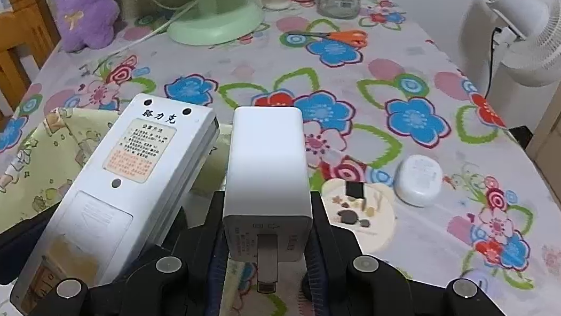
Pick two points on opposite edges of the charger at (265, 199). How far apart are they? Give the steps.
True size: about 2.5 cm
Endpoints: (224, 199), (310, 200)
Size in pixels = sqrt((310 - 224)^2 + (200 - 199)^2) = 86 px
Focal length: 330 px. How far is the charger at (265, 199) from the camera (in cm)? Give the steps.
Distance = focal length * true size / size in pixels = 330 * 2.5 / 86 = 9.6 cm
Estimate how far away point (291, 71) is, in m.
0.438
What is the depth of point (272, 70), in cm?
44.3
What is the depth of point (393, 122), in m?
0.354
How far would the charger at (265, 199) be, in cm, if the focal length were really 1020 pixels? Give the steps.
Distance = focal length * true size / size in pixels = 1020 * 2.5 / 86 = 29.7 cm
